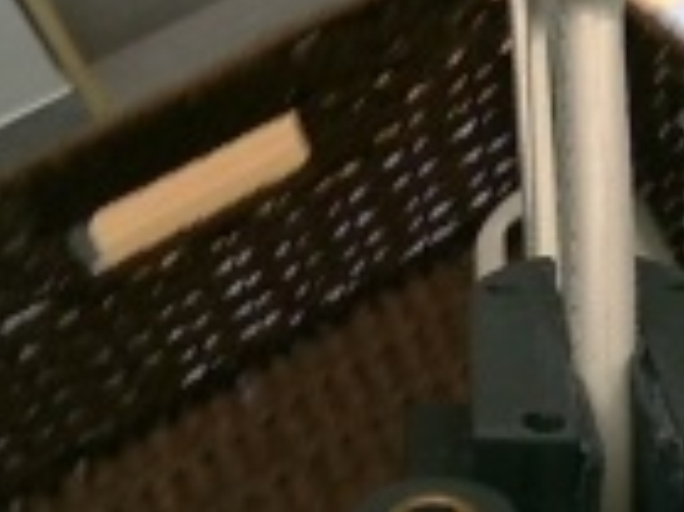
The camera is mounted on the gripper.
- is the camera less than 70 cm away from the brown wicker basket at column 243, row 327
Yes or no?
- Yes
- If I drew a straight line from the spot at pixel column 135, row 366 to the spot at pixel column 405, row 145, how long would it be? A rough figure will do.
- About 12 cm, straight-line.
